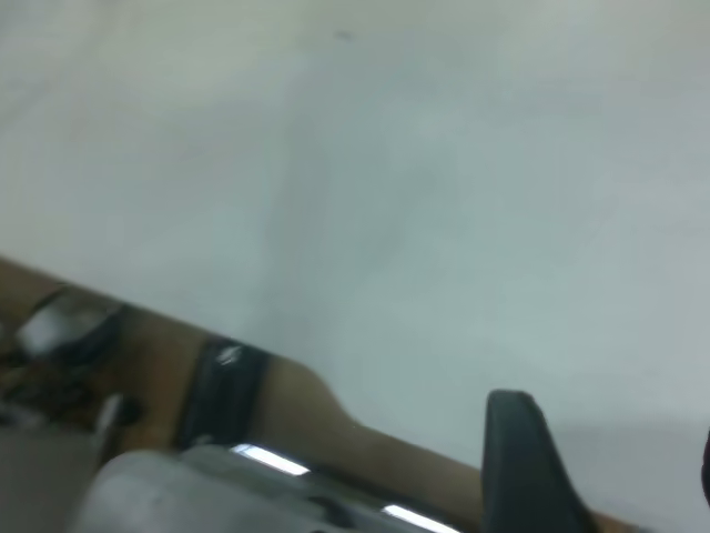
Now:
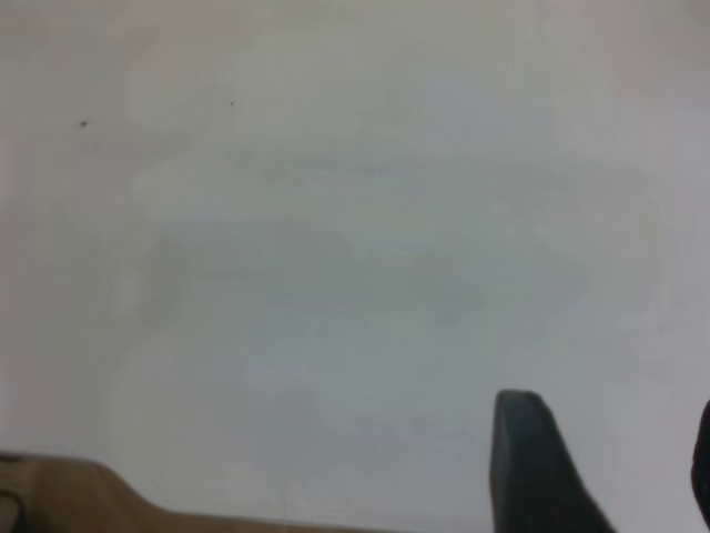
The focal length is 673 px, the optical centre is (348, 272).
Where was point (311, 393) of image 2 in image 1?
[507, 356]
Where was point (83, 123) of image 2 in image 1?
[322, 33]
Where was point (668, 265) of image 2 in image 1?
out of view
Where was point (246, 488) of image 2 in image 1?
[432, 430]
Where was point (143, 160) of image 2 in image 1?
[375, 81]
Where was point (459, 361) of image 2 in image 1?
[674, 356]
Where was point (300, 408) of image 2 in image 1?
[493, 368]
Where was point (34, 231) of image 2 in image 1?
[270, 145]
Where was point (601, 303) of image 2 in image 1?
out of view
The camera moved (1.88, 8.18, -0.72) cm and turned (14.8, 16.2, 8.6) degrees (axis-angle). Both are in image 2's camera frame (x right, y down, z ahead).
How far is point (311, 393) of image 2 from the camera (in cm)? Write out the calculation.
Match in image 1: (507, 356)
Lens distortion: small
With the camera's turn undone = (507, 356) rotated by (-14.8, -16.2, -8.6) degrees = (342, 526)
Parallax in y = 526 - 393 = 133 px
Pixels from centre = 526 - 272 = 254 px
Depth = (focal length · move down - pixels from centre · move ahead) / parallax = (673 · 8.18 - 254 · (-0.72)) / 133 = (5505.14 - (-182.88)) / 133 = 5688.02 / 133 = 42.8 cm
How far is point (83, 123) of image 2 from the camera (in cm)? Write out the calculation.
Match in image 1: (322, 33)
Lens distortion: small
With the camera's turn undone = (322, 33) rotated by (-14.8, -16.2, -8.6) degrees = (107, 229)
Parallax in y = 229 - 123 = 106 px
Pixels from centre = 229 - 272 = -43 px
Depth = (focal length · move down - pixels from centre · move ahead) / parallax = (673 · 8.18 - (-43) · (-0.72)) / 106 = (5505.14 - 30.96) / 106 = 5474.18 / 106 = 51.6 cm
